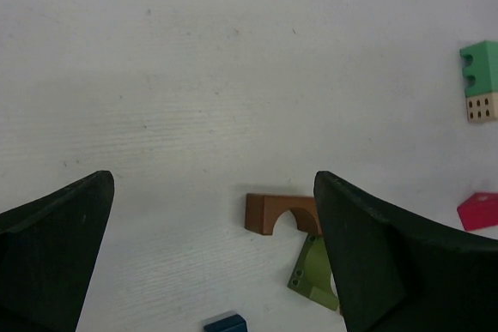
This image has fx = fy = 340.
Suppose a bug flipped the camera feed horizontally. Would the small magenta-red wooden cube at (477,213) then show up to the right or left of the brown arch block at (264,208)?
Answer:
left
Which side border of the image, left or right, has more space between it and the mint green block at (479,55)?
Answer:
left
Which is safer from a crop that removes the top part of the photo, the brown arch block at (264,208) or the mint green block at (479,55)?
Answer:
the brown arch block
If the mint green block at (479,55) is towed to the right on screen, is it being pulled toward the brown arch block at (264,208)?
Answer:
no
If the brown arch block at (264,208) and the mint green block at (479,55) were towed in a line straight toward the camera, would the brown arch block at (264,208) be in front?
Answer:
yes
